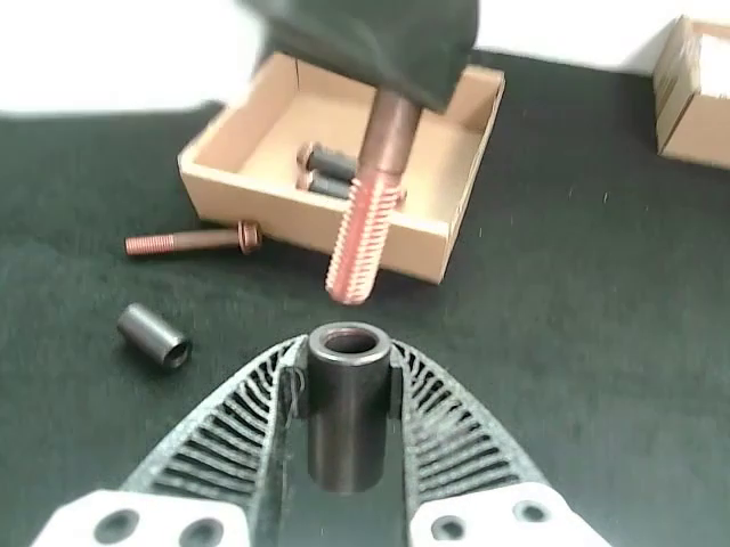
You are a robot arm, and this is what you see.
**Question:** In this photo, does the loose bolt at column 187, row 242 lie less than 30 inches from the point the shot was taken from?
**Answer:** Yes.

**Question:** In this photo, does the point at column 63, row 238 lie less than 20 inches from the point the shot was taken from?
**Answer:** Yes.

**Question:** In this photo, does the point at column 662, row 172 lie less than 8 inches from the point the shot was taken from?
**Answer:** No.

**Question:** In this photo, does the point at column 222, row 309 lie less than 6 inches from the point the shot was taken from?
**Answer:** No.

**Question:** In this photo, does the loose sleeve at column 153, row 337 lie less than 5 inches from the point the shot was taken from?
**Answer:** No.

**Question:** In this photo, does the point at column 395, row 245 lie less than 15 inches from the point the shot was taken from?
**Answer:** Yes.

